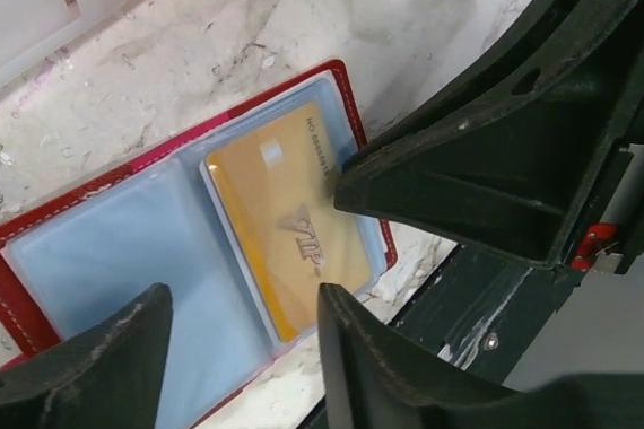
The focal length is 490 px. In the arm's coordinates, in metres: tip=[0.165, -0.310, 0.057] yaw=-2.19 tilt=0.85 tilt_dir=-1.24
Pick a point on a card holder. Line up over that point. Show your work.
Card holder: pixel (133, 231)
Spot straight below the gripper: (191, 265)
Gap right in the image ≈ -0.020 m
Gap up in the image ≈ 0.015 m
Image right, in the arm's axes = (cos(yaw), sin(yaw)) = (cos(-2.19), sin(-2.19)) = (-0.580, -0.814)
Image up, in the arm's axes = (-sin(yaw), cos(yaw)) = (0.814, -0.580)
Move = gap right · image right + gap up · image up = -0.020 · (-0.580, -0.814) + 0.015 · (0.814, -0.580) = (0.024, 0.008) m
Target = tip + move = (0.165, -0.310) + (0.024, 0.008) = (0.189, -0.302) m
Distance to move = √(0.024² + 0.008²) = 0.025 m
Lined up before moving (within 0.02 m)? 0.025 ≥ 0.02, so no
